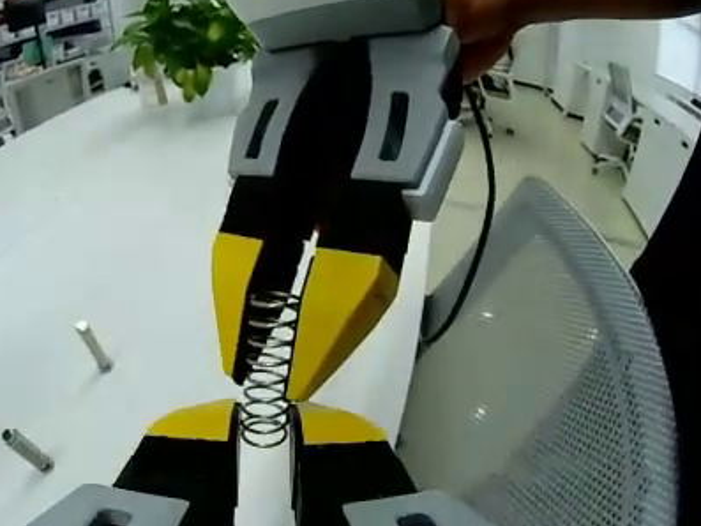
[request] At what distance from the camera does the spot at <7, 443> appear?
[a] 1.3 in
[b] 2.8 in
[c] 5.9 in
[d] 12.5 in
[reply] c
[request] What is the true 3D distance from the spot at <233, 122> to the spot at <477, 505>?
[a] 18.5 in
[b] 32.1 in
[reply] b
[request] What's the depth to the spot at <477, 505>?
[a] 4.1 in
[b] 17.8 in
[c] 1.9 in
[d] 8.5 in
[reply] d
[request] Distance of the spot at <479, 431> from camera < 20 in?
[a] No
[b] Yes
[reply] b
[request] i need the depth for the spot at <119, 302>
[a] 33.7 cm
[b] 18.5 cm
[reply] a
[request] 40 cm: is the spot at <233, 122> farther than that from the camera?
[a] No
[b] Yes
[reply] b
